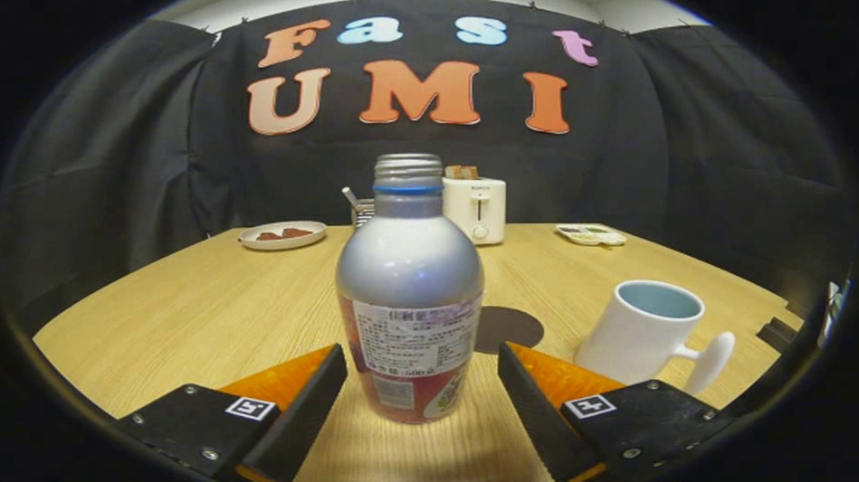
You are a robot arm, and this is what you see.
Moving your eyes downward from the top of the picture, which do you hit first: the bottle at column 408, row 278 or the white toaster?
Answer: The white toaster.
Dragging both straight at the camera, does the white toaster reach it before the bottle at column 408, row 278?
Answer: No.
With pixel rows counted downward from the top edge, which has the larger row number, the bottle at column 408, row 278 or the white toaster?
Answer: The bottle.
